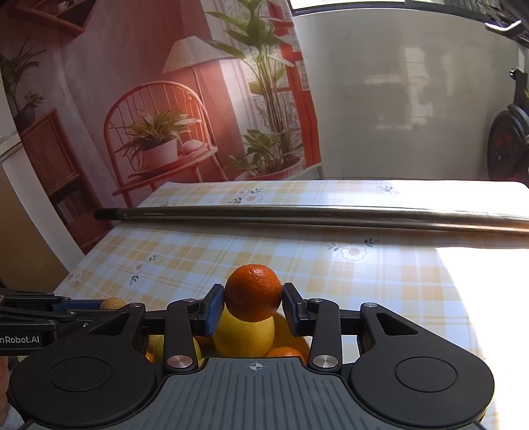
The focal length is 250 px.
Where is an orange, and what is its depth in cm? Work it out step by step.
Pixel: (252, 290)
Edge pixels: (253, 264), (253, 322)
Span in the image = 322 - 264 = 58 px
Physical span ~ 3.4 cm
Distance from the camera = focal length * physical span / span in the image = 250 * 3.4 / 58 = 14.7 cm
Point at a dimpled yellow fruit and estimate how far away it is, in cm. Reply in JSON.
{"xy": [235, 338], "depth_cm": 17.9}
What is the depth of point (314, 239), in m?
0.320
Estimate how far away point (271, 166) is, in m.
1.085
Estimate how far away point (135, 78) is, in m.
0.695
